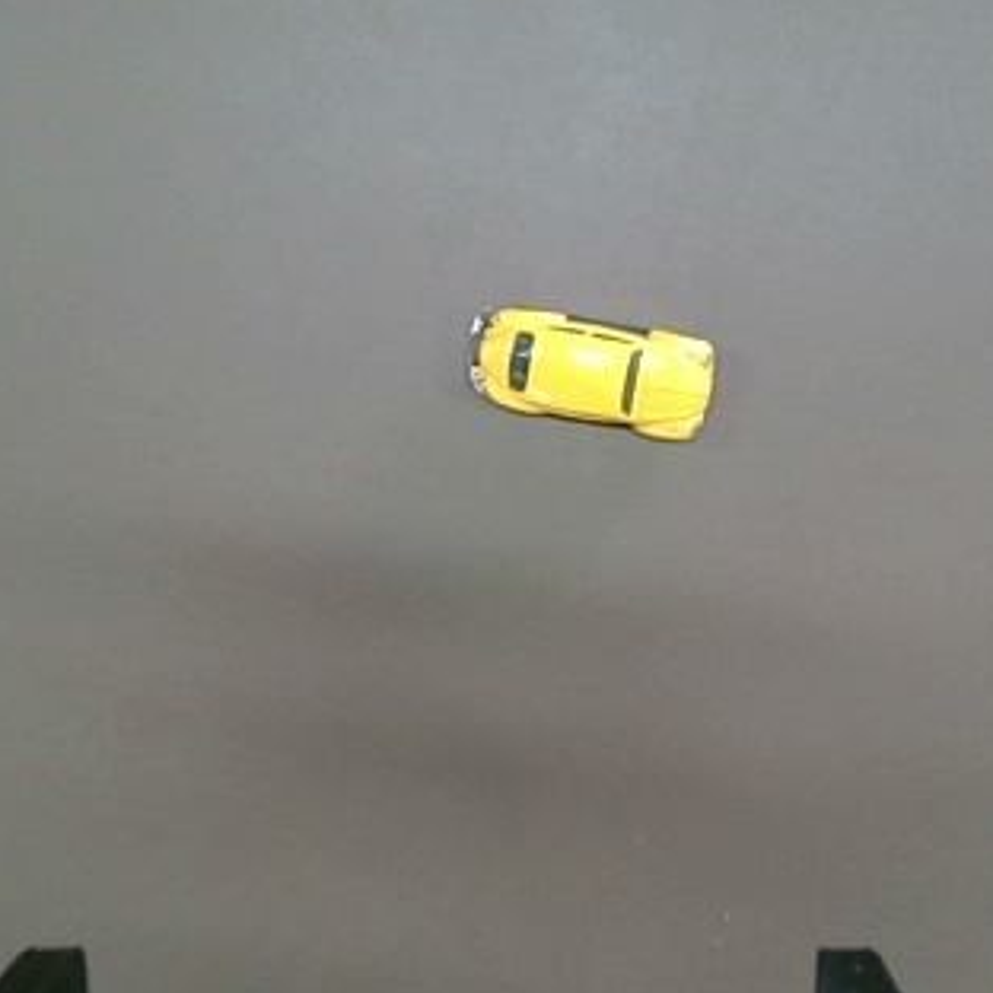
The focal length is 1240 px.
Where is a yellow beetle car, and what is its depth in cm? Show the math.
Location: (536, 364)
Edges: (469, 348), (710, 393)
Size in the image = sqrt((710 - 469)^2 + (393 - 348)^2) = 245 px
Actual size: about 11.2 cm
Distance = focal length * actual size / size in the image = 1240 * 11.2 / 245 = 56.7 cm
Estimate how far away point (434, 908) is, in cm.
62.9
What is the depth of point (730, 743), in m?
0.610
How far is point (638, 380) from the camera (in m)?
0.547
